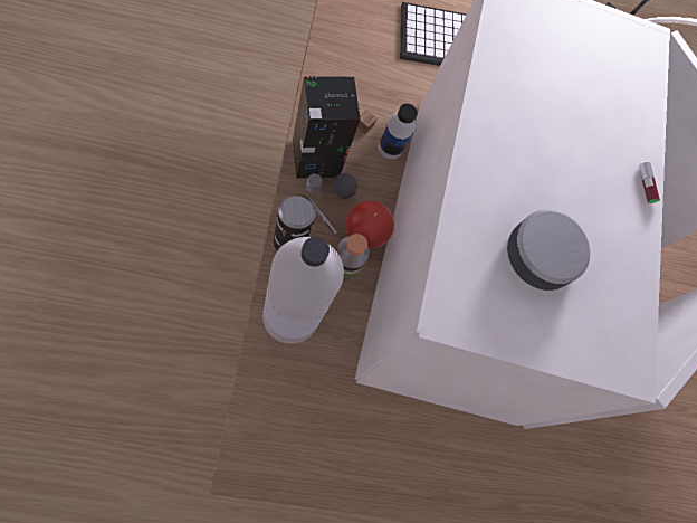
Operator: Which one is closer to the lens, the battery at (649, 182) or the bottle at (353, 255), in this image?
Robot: The battery.
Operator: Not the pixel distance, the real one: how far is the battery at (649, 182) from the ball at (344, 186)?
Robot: 0.469 m.
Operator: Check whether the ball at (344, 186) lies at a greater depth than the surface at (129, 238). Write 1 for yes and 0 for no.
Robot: 0
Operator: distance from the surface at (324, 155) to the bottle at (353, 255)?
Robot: 0.177 m.
